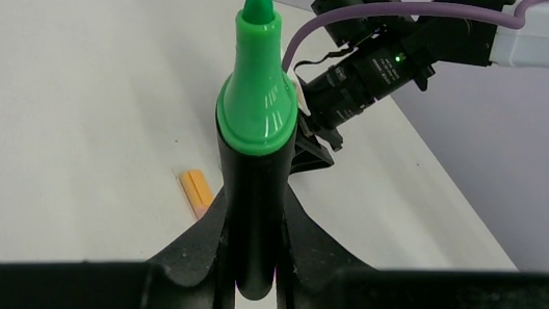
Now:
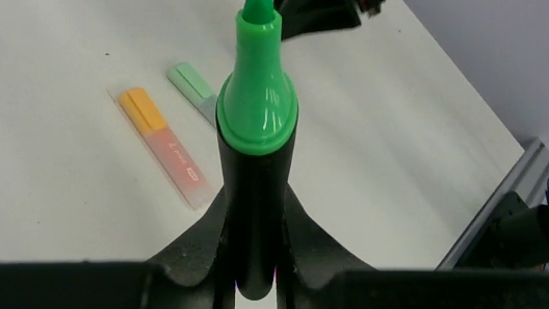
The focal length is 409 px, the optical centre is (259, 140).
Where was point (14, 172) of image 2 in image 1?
[93, 215]
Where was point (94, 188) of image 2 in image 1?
[149, 242]
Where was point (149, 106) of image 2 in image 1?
[203, 185]
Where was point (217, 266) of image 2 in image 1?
on the gripper
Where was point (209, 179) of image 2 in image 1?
hidden
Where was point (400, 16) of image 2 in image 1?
[420, 152]
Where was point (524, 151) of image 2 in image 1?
hidden
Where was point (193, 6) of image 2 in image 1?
hidden
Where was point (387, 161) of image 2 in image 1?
hidden
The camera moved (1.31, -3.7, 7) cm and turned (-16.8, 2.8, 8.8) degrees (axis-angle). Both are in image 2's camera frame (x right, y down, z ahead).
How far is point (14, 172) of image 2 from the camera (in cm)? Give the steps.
Same point in image 1: (93, 215)
Lens distortion: small
With the camera's turn undone = (93, 215) rotated by (16.8, -2.8, -8.8) degrees = (77, 121)
Parallax in x = 77 - 14 = 63 px
Pixels from centre = 77 - 259 = -182 px
Depth = (focal length * move right - pixels from centre * move ahead) / parallax = (409 * 1.31 - (-182) * 7) / 63 = (535.79 - (-1274)) / 63 = 1809.79 / 63 = 28.7 cm
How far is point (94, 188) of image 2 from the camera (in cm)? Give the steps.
Same point in image 1: (149, 242)
Lens distortion: small
With the camera's turn undone = (149, 242) rotated by (16.8, -2.8, -8.8) degrees = (139, 138)
Parallax in y = 138 - 188 = -50 px
Pixels from centre = 138 - 140 = -2 px
Depth = (focal length * move down - pixels from centre * move ahead) / parallax = (409 * (-3.7) - (-2) * 7) / (-50) = (-1513.3 - (-14)) / (-50) = -1499.3 / (-50) = 30.0 cm
